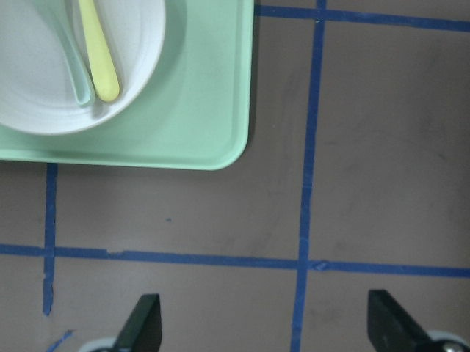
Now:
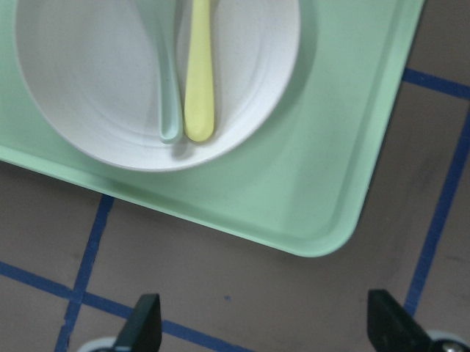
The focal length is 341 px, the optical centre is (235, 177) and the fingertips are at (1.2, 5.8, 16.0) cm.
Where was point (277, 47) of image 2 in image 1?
[153, 11]
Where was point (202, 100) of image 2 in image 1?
[103, 67]
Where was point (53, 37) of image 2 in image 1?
out of view
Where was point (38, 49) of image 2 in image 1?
out of view
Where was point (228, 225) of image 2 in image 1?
[152, 161]
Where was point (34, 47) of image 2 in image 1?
out of view
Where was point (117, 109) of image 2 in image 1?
[39, 92]
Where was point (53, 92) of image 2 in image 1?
out of view
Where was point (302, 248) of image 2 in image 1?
[215, 163]
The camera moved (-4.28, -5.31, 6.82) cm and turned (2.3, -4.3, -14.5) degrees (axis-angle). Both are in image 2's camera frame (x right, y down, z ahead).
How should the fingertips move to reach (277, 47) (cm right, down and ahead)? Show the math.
Match in image 1: (153, 11)
Lens distortion: small
Corrected for the turn = (153, 11) rotated by (-2.3, 4.3, 14.5) degrees = (222, 18)
Disparity in x = 222 - 277 = -55 px
Pixels from centre = 222 - 235 = -13 px
Depth = (focal length * move right - pixels from centre * move ahead) / disparity = (341 * (-4.28) - (-13) * 6.82) / (-55) = (-1459.48 - (-88.66)) / (-55) = -1370.82 / (-55) = 24.9 cm
Right of the camera = (x - centre x) * depth / focal length = (277 - 235) * 24.9 / 341 = 3.1 cm
Down from the camera = (y - centre y) * depth / focal length = (47 - 177) * 24.9 / 341 = -9.5 cm
From the fingertips = (right, down, depth) - fingertips = (3.1, -9.5, 24.9) - (1.2, 5.8, 16.0) = (1.9, -15.3, 8.9) cm
Is that point where the fingertips would close? no
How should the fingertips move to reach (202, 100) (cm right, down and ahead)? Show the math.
Match in image 1: (103, 67)
Lens distortion: small
Corrected for the turn = (103, 67) rotated by (-2.3, 4.3, 14.5) degrees = (162, 59)
Disparity in y = 59 - 100 = -41 px
Pixels from centre = 59 - 177 = -118 px
Depth = (focal length * move down - pixels from centre * move ahead) / disparity = (341 * (-5.31) - (-118) * 6.82) / (-41) = (-1810.71 - (-804.76)) / (-41) = -1005.95 / (-41) = 24.5 cm
Right of the camera = (x - centre x) * depth / focal length = (202 - 235) * 24.5 / 341 = -2.4 cm
Down from the camera = (y - centre y) * depth / focal length = (100 - 177) * 24.5 / 341 = -5.5 cm
From the fingertips = (right, down, depth) - fingertips = (-2.4, -5.5, 24.5) - (1.2, 5.8, 16.0) = (-3.6, -11.3, 8.5) cm
Is that point where the fingertips would close? no
